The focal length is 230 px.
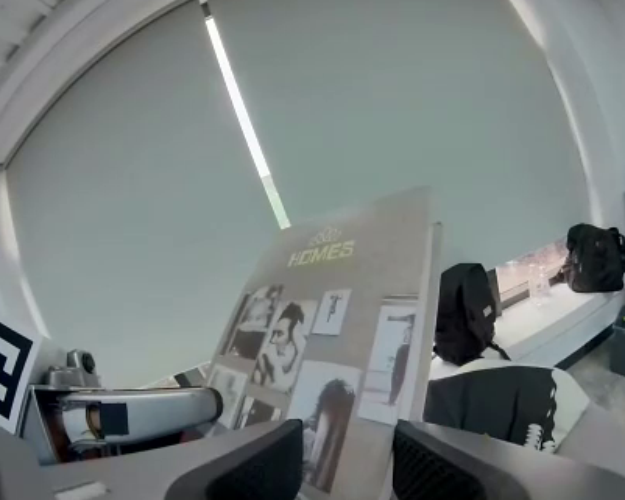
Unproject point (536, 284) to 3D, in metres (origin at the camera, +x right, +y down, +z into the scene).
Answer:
(1.183, 0.121, 0.927)

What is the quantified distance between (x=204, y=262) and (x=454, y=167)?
3.784 feet

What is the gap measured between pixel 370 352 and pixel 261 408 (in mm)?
76

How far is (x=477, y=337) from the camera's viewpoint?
2.481ft

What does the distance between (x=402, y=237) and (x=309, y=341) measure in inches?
3.27

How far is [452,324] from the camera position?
78.0cm

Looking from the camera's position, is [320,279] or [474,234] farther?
[474,234]

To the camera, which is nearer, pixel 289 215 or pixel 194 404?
pixel 194 404

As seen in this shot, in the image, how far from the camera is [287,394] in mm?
118

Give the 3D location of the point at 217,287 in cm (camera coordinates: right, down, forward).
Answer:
(-41.5, 15.0, 100.6)

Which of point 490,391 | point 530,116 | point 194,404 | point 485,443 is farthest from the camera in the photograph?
point 530,116

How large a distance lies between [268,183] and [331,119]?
36.3 cm

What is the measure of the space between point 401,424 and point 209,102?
125.5 centimetres

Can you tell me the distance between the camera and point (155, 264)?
101.4 centimetres

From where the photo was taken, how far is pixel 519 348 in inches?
29.05

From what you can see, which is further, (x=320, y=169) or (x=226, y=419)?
(x=320, y=169)

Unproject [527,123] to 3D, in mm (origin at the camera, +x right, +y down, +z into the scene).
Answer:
(1058, -729, 911)

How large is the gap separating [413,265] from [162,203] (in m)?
1.154

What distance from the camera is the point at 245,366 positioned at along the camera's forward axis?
0.146 meters

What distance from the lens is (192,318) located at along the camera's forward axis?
1018 millimetres

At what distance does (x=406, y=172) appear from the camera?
950 mm

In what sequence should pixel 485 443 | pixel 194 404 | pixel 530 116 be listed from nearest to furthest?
1. pixel 485 443
2. pixel 194 404
3. pixel 530 116

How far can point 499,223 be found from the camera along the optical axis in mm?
937
